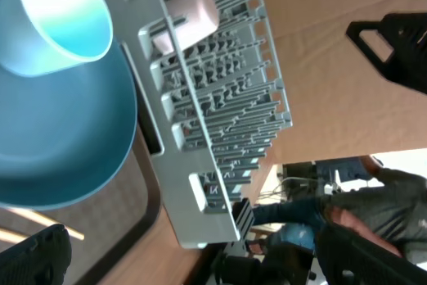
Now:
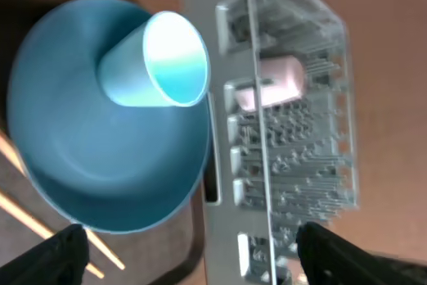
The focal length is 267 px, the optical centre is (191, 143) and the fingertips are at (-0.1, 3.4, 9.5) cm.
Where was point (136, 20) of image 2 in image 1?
out of view
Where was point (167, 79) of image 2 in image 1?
[66, 36]
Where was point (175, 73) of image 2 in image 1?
[74, 29]
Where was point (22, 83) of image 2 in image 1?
out of view
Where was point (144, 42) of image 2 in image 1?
out of view
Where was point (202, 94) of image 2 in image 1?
[112, 44]
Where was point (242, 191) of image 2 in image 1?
[182, 135]
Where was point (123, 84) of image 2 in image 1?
[18, 52]
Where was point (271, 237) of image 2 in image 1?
[218, 168]
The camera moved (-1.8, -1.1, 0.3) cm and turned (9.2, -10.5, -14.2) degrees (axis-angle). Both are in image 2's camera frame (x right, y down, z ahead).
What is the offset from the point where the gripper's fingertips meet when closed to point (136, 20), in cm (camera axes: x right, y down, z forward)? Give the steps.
Match in image 1: out of view, so can't triangulate
Depth by eye ≈ 24.8 cm
Right of the camera = (x - centre x) · depth / focal length = (136 - 191) · 24.8 / 267 = -5.1 cm
Down from the camera = (y - centre y) · depth / focal length = (20 - 143) · 24.8 / 267 = -11.4 cm
Offset = (right, down, depth) - fingertips = (-5.1, -11.4, 24.8) - (-0.1, 3.4, 9.5) = (-5.0, -14.8, 15.3) cm
Between the fingers? no
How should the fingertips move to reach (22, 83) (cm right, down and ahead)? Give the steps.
Match in image 1: out of view, so can't triangulate
Depth by eye ≈ 18.2 cm
Right of the camera = (x - centre x) · depth / focal length = (22 - 191) · 18.2 / 267 = -11.5 cm
Down from the camera = (y - centre y) · depth / focal length = (83 - 143) · 18.2 / 267 = -4.1 cm
Offset = (right, down, depth) - fingertips = (-11.5, -4.1, 18.2) - (-0.1, 3.4, 9.5) = (-11.4, -7.5, 8.7) cm
Between the fingers? no
